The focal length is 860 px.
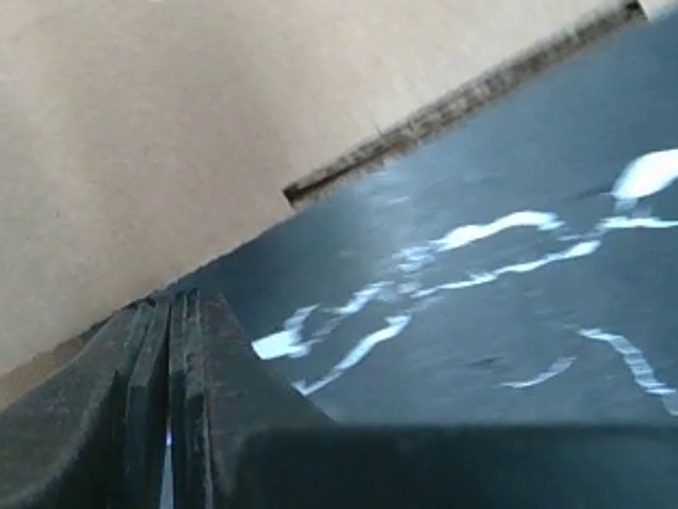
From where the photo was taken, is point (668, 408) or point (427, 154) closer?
point (427, 154)

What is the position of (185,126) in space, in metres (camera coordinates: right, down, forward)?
(-0.035, -0.029, 0.192)

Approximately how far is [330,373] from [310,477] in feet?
0.568

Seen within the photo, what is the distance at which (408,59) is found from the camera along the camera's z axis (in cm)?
19.2

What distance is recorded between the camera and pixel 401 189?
0.651 ft

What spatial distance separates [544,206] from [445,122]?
0.031m

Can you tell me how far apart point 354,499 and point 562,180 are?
179 millimetres

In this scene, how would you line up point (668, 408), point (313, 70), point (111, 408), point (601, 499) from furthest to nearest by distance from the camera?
point (668, 408) → point (313, 70) → point (111, 408) → point (601, 499)

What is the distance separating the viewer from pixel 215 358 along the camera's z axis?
105mm

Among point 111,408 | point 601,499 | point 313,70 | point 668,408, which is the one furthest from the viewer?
point 668,408

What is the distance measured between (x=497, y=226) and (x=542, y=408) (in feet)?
0.154

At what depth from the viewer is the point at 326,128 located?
19.4cm

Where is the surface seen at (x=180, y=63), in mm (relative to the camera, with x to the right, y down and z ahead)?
(-36, -43, 188)

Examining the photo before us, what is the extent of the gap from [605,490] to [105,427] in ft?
0.197

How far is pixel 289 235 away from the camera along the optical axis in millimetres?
198

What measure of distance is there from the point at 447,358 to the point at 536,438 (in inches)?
6.89

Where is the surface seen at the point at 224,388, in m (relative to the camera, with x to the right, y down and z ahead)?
(-0.013, 0.015, 0.095)

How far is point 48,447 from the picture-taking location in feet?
0.244

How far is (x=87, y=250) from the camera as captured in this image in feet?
0.647

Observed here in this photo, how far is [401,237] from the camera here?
0.201 metres

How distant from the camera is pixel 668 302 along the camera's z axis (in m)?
0.214

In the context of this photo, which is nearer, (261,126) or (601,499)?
(601,499)
